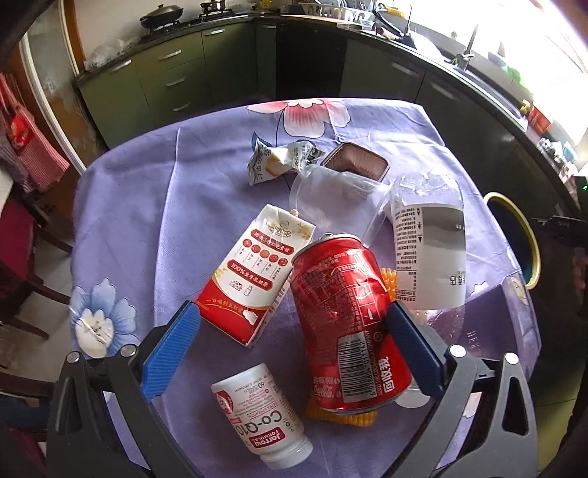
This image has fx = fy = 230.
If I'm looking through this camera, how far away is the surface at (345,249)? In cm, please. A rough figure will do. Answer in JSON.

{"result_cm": 13}

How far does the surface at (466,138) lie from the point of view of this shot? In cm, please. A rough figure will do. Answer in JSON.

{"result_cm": 55}

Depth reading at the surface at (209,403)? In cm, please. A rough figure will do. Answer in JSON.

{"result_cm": 15}

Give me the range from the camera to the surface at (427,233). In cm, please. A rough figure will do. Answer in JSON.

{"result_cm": 12}

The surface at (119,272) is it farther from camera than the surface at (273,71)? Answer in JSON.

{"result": false}

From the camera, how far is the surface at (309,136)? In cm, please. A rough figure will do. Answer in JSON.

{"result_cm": 31}

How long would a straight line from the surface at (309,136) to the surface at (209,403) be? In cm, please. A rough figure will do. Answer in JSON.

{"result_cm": 35}

